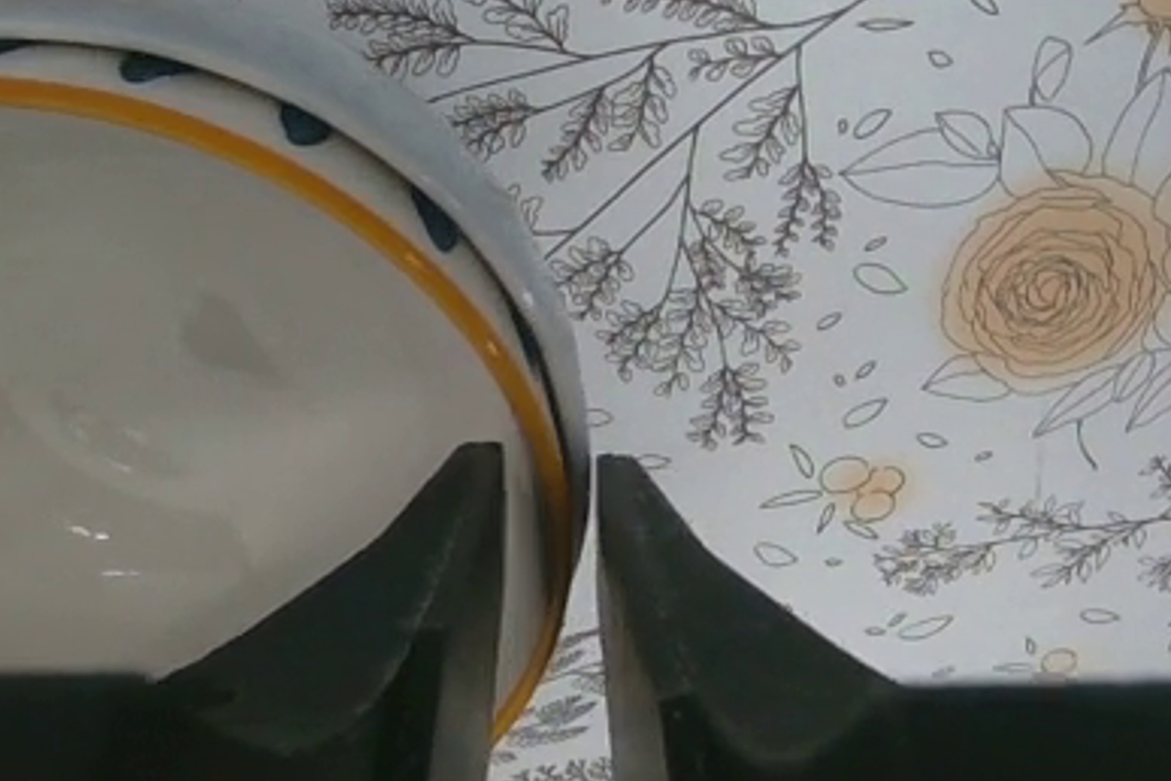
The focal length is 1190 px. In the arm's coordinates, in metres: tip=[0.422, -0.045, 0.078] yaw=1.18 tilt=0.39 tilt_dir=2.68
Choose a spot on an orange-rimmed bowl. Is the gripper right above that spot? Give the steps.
Orange-rimmed bowl: at (34, 382)
Spot straight below the gripper: (546, 475)
Gap right in the picture ~ -0.077 m
Gap up in the picture ~ -0.006 m (measured parallel to the ground, though from here the point appears above the landing spot)
Picture right, in the arm's axes = (cos(yaw), sin(yaw)) = (cos(1.18), sin(1.18)) = (0.381, 0.925)
Picture up, in the arm's axes = (-sin(yaw), cos(yaw)) = (-0.925, 0.381)
Move = gap right * picture right + gap up * picture up = -0.077 * (0.381, 0.925) + (-0.006) * (-0.925, 0.381) = (-0.024, -0.074) m
New position = tip + move = (0.422, -0.045) + (-0.024, -0.074) = (0.398, -0.119) m
Length of the move = sqrt((-0.024)**2 + (-0.074)**2) = 0.078 m
Lined up (within 0.02 m)? 0.078 >= 0.02, so no
